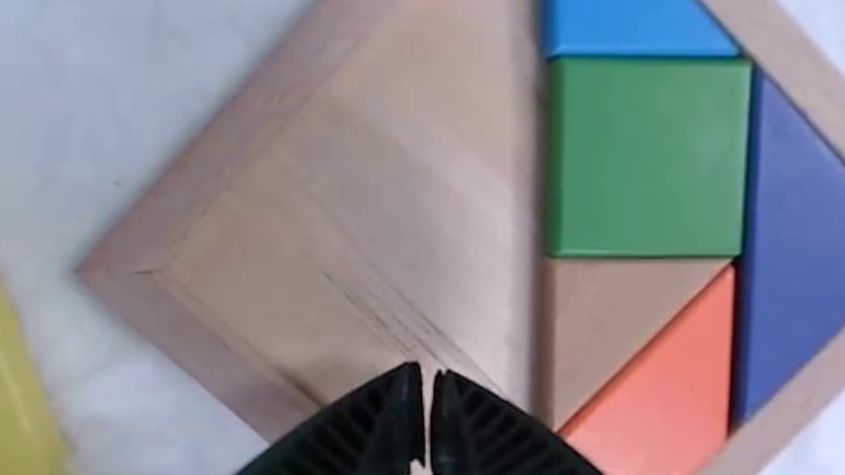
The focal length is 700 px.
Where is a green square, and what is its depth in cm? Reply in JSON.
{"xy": [647, 132], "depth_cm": 12.5}
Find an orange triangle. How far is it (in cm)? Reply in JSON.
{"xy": [653, 424], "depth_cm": 13.2}
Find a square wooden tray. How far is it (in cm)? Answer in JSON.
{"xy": [341, 232], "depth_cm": 13.0}
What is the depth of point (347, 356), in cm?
13.4
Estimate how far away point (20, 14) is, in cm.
12.3
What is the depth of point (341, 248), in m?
0.131
